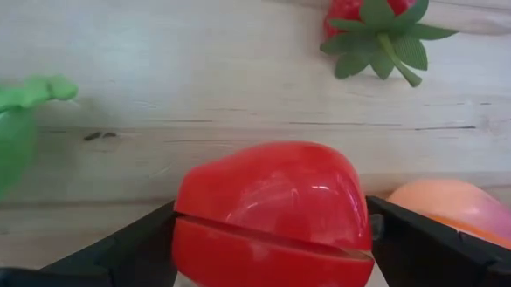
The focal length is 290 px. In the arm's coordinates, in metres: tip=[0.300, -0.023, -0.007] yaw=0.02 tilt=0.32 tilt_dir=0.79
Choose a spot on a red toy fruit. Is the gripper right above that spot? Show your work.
Red toy fruit: at (272, 222)
Where the gripper would land: (275, 207)
Error right in the image ~ -0.012 m
Error up in the image ~ 0.006 m, after correcting for the viewing angle (in raw pixels, the point is below the landing spot)
Image right, in the arm's axes = (cos(yaw), sin(yaw)) = (cos(0.02), sin(0.02)) = (1.000, 0.020)
Image up, in the arm's axes = (-sin(yaw), cos(yaw)) = (-0.020, 1.000)
Move = error right * image right + error up * image up = -0.012 * (1.000, 0.020) + 0.006 * (-0.020, 1.000) = (-0.012, 0.006) m
New position = tip + move = (0.300, -0.023) + (-0.012, 0.006) = (0.288, -0.017) m
Length of the move = sqrt((-0.012)**2 + 0.006**2) = 0.013 m
Lined up (within 0.02 m)? 0.013 < 0.02, so yes
